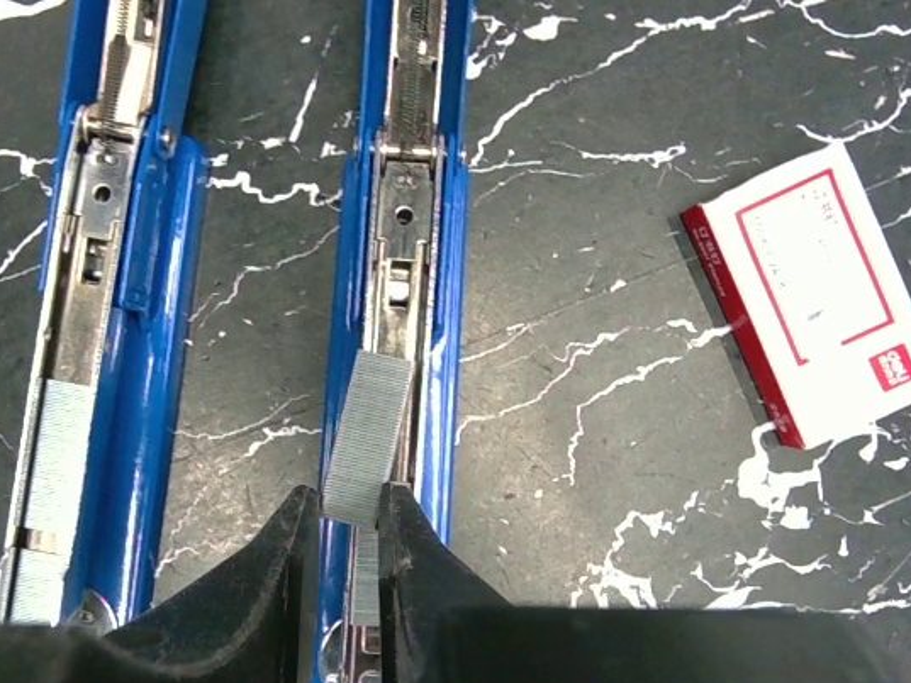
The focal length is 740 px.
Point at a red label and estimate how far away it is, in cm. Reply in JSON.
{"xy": [893, 365], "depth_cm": 18.3}
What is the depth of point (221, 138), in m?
0.19
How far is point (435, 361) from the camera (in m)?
0.18
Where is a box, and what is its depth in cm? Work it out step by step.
Position in the image: (789, 241)
Opposite edges: (760, 175), (870, 421)
Size in the image = √((870 - 760)² + (421 - 175)²) = 269 px
Physical size ≈ 6.8 cm
Depth = focal length · physical size / size in the image = 740 · 6.8 / 269 = 18.7 cm
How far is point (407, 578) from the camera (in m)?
0.09
